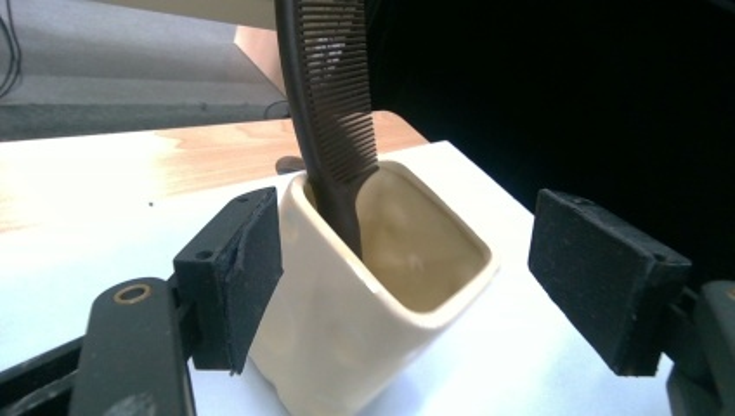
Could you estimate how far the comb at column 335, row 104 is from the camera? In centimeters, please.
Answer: 15.8 cm
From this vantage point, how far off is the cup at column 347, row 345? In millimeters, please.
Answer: 143 mm
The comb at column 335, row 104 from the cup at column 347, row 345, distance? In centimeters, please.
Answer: 9.7 cm
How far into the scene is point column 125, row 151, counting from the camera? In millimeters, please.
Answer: 303 mm
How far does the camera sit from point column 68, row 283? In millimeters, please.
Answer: 196 mm
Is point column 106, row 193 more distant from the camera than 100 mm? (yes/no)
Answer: yes
